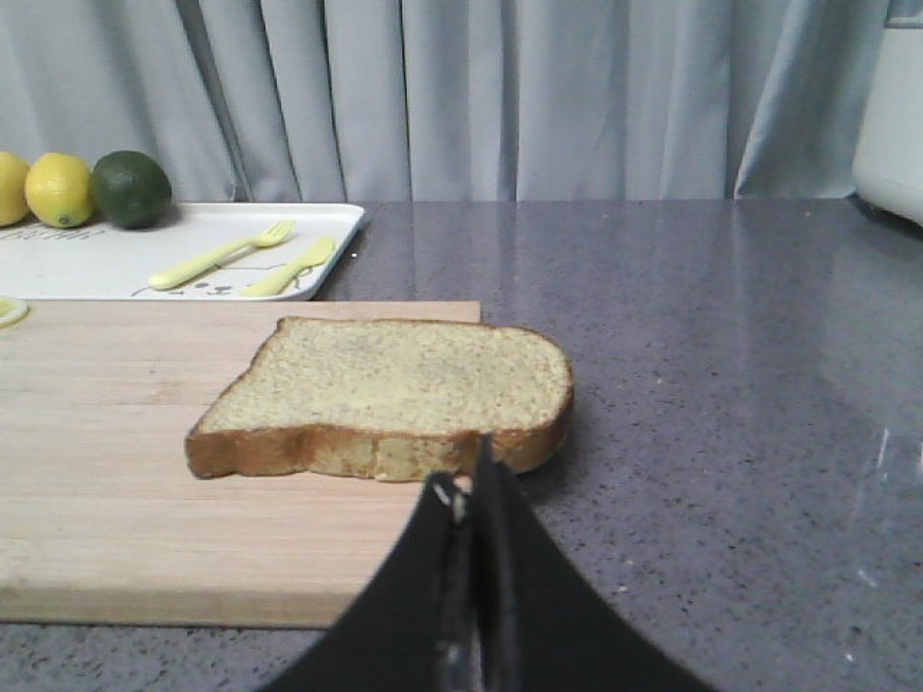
Would a 65 mm advance of the TCP along its approach vector fall short of the bread? Answer: Yep
For the next grasp on the bread, shift left or shift right? Answer: Hmm, left.
